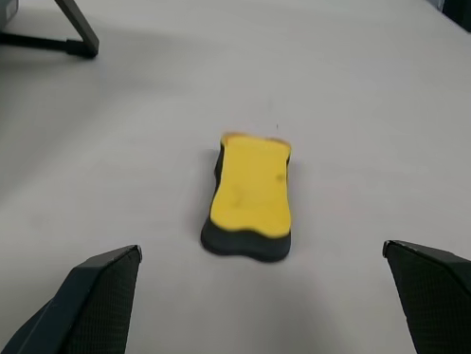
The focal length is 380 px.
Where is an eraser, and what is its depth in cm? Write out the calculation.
Position in the image: (249, 195)
Edge pixels: (214, 191), (288, 203)
Size in the image = sqrt((288 - 214)^2 + (203 - 191)^2) = 75 px
True size ≈ 3.4 cm
Distance from the camera = focal length * true size / size in the image = 380 * 3.4 / 75 = 17.2 cm
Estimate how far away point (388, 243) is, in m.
0.107
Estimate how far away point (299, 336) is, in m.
0.135
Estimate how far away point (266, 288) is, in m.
0.152
